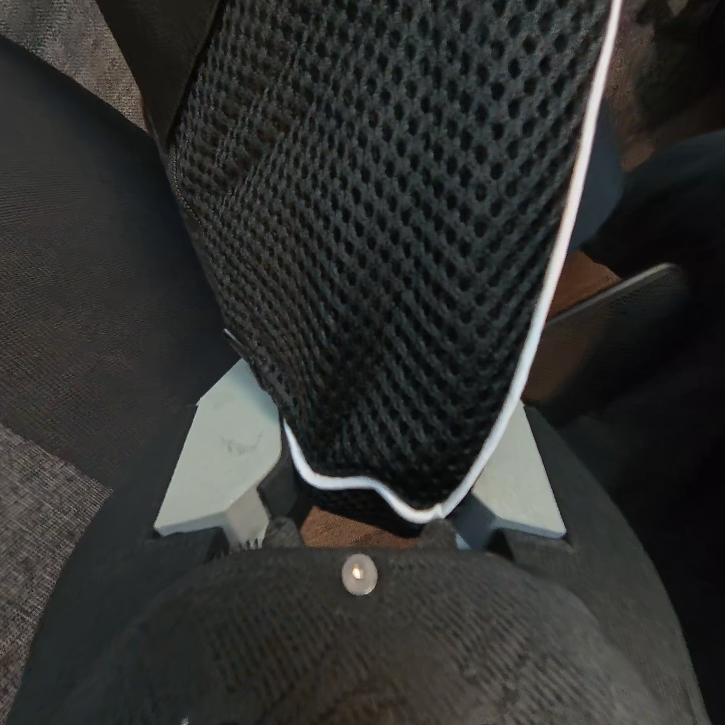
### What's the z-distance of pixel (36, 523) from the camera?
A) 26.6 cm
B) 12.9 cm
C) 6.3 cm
B) 12.9 cm

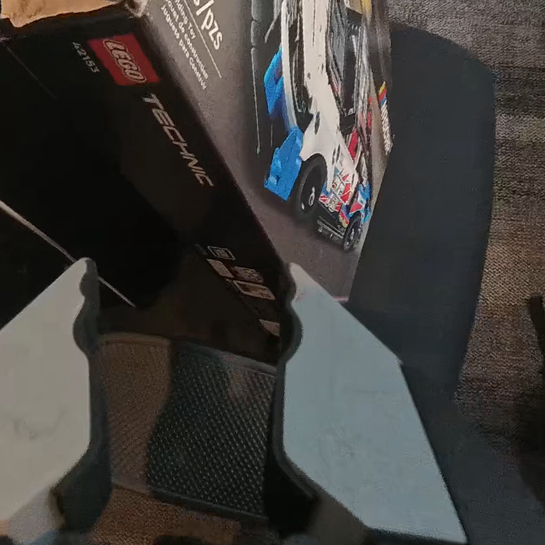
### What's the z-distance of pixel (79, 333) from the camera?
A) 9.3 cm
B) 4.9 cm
A) 9.3 cm

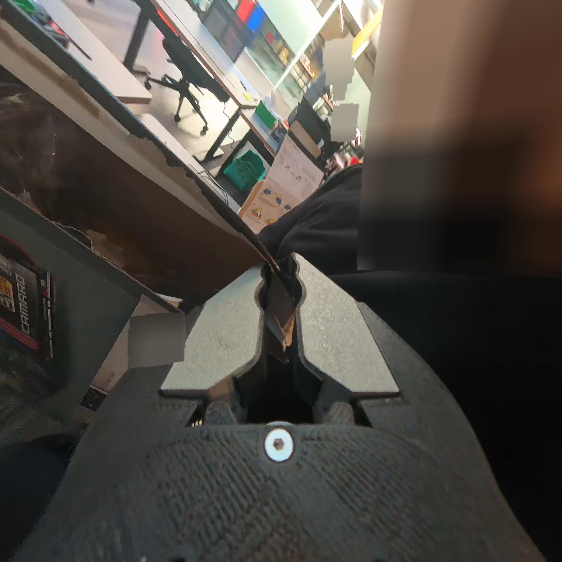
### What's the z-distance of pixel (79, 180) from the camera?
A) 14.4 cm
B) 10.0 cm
A) 14.4 cm

